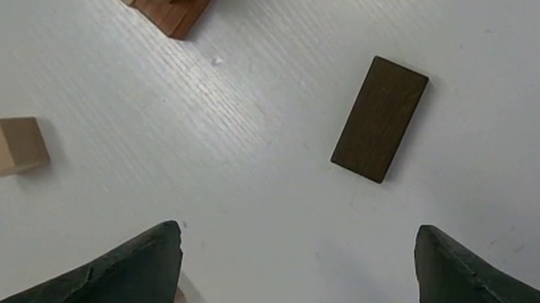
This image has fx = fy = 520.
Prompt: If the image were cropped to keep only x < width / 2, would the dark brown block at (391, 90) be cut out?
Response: yes

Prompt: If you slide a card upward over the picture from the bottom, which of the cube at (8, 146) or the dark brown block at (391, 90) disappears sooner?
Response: the cube

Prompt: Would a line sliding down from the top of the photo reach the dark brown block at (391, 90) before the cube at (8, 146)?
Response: yes

